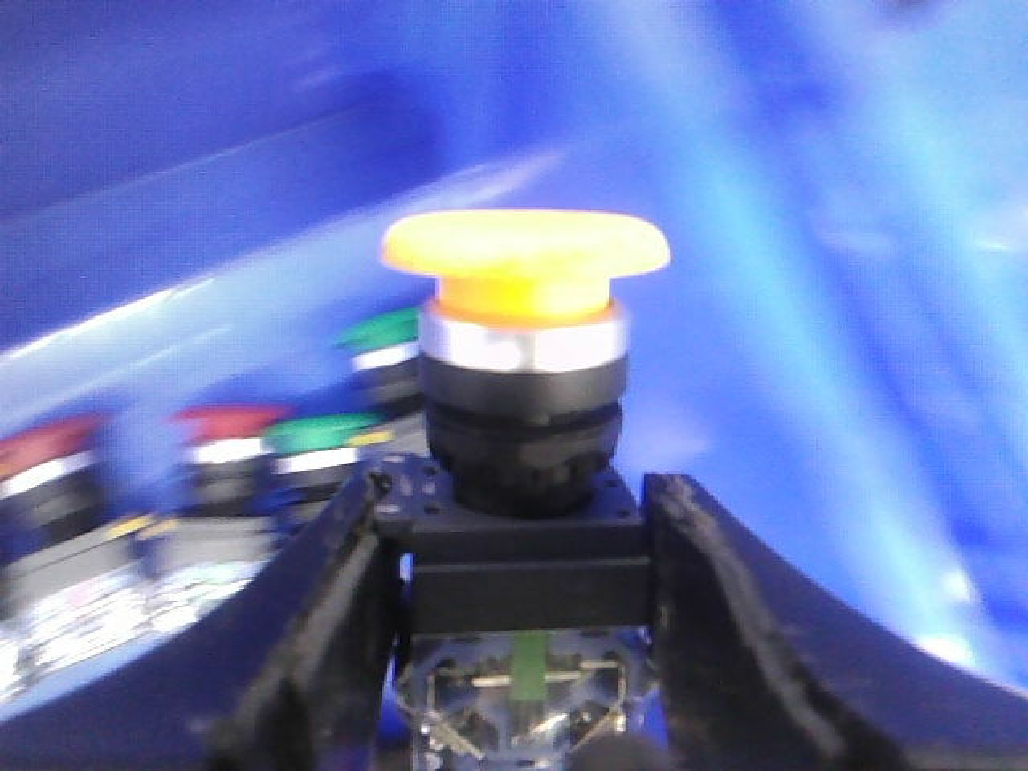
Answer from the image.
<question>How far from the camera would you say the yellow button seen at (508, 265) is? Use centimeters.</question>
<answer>9.6 cm</answer>
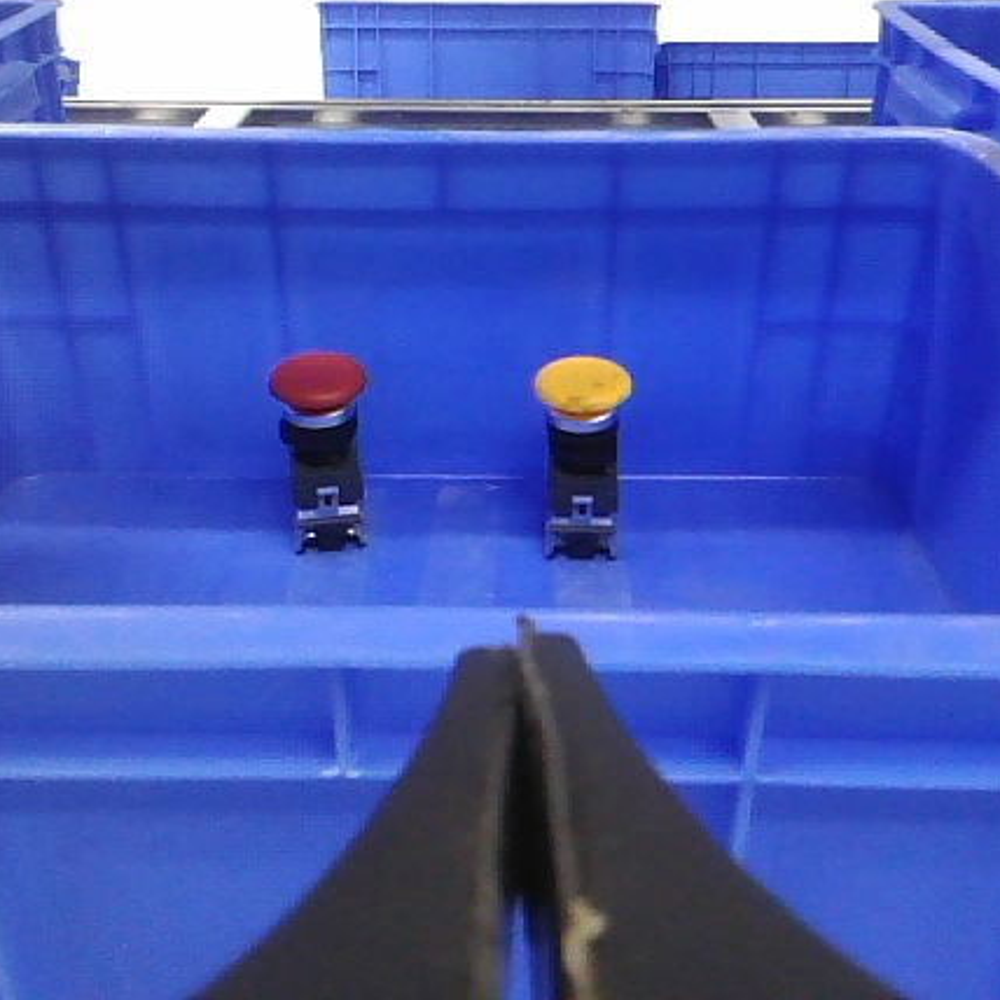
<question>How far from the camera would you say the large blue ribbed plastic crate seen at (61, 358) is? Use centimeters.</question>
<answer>50.3 cm</answer>
